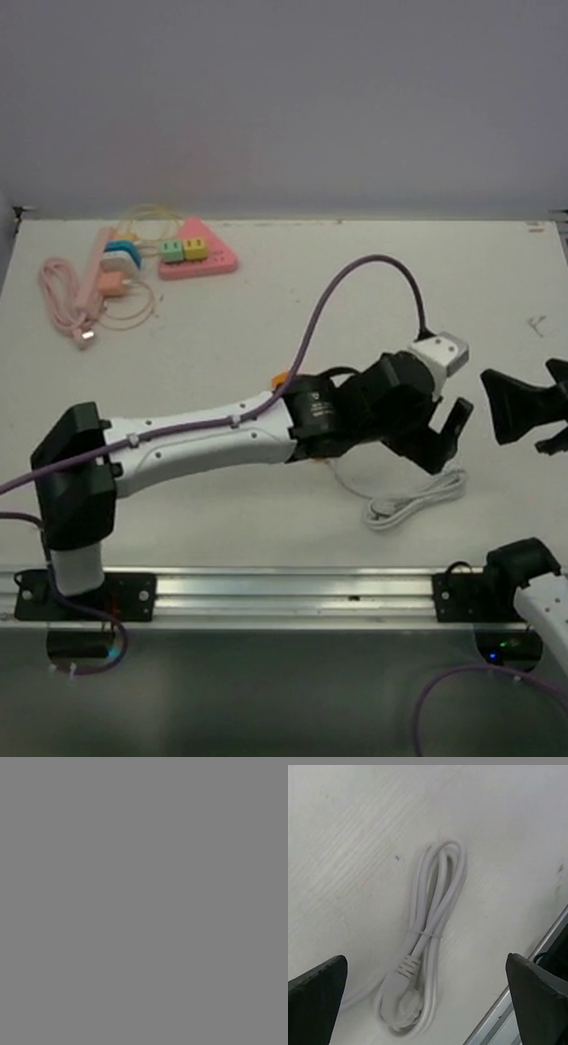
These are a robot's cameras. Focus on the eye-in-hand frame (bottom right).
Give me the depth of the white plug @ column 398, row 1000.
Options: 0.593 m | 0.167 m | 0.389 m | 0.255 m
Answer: 0.255 m
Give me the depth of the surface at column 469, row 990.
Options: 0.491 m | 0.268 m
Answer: 0.268 m
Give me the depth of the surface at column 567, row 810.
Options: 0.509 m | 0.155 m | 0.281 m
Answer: 0.281 m
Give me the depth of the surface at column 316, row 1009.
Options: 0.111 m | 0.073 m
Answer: 0.111 m
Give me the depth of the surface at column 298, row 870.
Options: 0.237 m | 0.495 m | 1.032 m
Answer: 0.237 m
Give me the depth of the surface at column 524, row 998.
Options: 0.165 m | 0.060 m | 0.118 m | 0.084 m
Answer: 0.118 m
